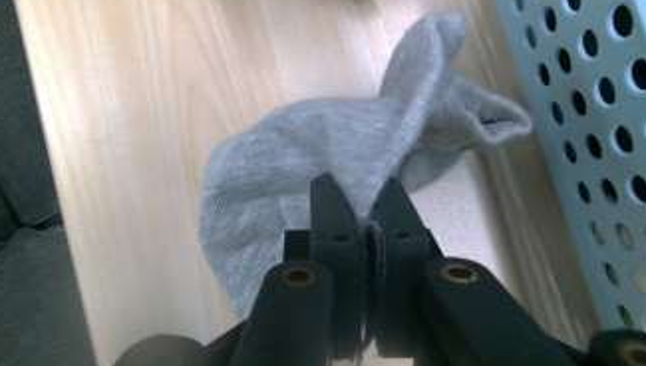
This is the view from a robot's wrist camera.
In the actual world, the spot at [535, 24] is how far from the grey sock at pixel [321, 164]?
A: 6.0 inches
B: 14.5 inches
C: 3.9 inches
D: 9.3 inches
C
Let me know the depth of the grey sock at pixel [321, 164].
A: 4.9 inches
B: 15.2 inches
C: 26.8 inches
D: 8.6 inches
A
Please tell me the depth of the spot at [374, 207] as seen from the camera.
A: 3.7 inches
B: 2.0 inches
A
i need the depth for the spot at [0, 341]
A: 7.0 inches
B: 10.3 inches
B
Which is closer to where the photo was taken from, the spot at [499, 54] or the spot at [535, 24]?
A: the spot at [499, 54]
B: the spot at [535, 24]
B
